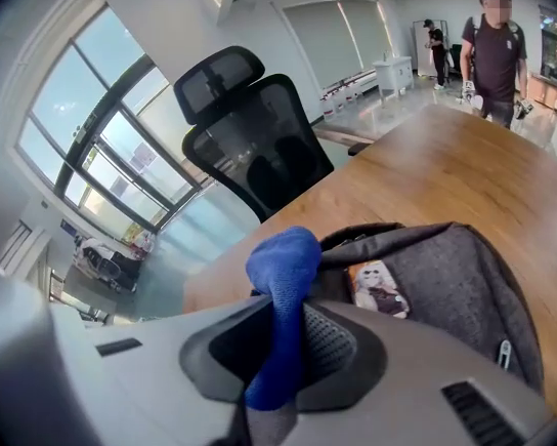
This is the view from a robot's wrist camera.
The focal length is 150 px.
Which has the lower depth value, pixel x=318, y=118 or pixel x=241, y=281?
Answer: Pixel x=241, y=281.
What distance is pixel x=386, y=103 from the camera at, in feet?
Answer: 7.6 feet.
As seen in the photo, which lies farther from the camera: pixel x=337, y=105 or pixel x=280, y=231?
Answer: Pixel x=337, y=105.
what's the real distance pixel x=241, y=281 to pixel x=380, y=107
(in feet)
Answer: 12.6 feet.
How far is pixel x=380, y=107 from where the picture was taken, in feet?
Answer: 7.6 feet.
Give the depth of pixel x=163, y=292 relative to the camera. (in feet)
Answer: 6.8 feet.
